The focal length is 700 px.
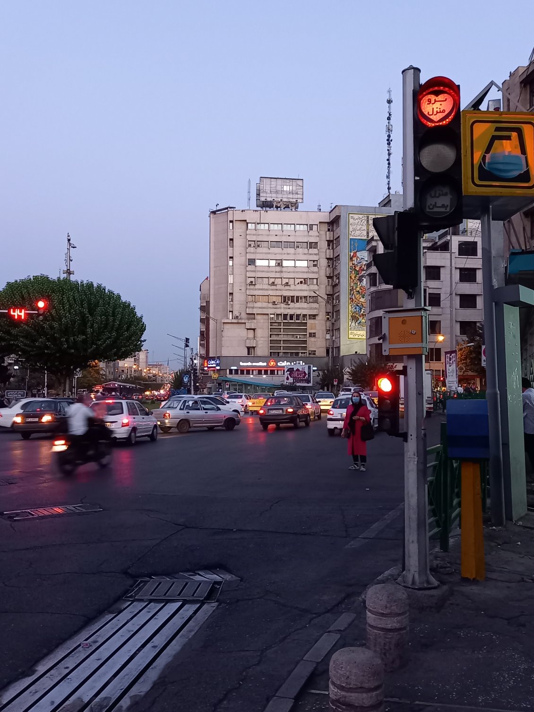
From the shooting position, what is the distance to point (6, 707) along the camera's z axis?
4.10 metres

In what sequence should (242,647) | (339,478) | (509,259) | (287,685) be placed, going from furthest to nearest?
1. (339,478)
2. (509,259)
3. (242,647)
4. (287,685)

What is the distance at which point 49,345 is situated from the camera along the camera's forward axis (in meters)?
48.8

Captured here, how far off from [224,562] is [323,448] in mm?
14436

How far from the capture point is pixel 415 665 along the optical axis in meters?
4.55

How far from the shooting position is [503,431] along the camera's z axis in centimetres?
892

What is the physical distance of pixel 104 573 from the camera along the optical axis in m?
7.05

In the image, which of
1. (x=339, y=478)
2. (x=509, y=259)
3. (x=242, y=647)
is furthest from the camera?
(x=339, y=478)

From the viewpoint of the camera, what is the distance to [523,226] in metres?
32.7

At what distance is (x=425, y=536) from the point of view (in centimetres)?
584

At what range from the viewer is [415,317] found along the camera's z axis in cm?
580

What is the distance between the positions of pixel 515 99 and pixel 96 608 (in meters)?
35.6

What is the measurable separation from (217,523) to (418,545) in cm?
452

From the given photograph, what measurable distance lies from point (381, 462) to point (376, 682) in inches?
577

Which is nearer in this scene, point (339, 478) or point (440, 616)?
point (440, 616)

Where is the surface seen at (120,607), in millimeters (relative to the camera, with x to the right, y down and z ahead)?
(-1263, 2166, 6055)

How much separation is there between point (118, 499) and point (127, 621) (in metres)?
6.16

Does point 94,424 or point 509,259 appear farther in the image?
point 94,424

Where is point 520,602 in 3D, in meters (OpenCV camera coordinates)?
(2.09, 2.03, 5.80)

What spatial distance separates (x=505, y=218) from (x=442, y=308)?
6895cm

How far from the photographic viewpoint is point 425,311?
587cm

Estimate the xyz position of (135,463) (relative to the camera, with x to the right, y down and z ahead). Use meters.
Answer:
(-3.31, 2.69, 17.69)

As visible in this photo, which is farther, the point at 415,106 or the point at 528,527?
the point at 528,527
